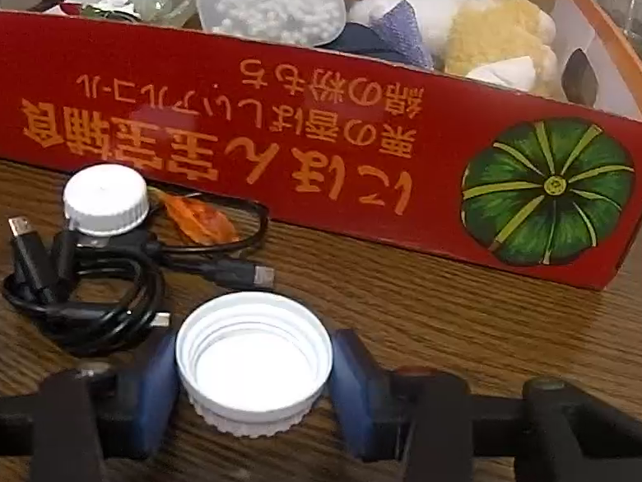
What's the actual width across the white cap at (104, 196)?
A: 0.030 metres
B: 0.017 metres
A: 0.030 metres
Which is at less depth: the white lid at (254, 357) or the orange-rimmed cardboard box?
A: the white lid
B: the orange-rimmed cardboard box
A: the white lid
Distance, the orange-rimmed cardboard box at (451, 166) to the white lid at (254, 357)?
A: 0.039 metres
B: 0.094 metres
C: 0.061 metres
B: 0.094 metres
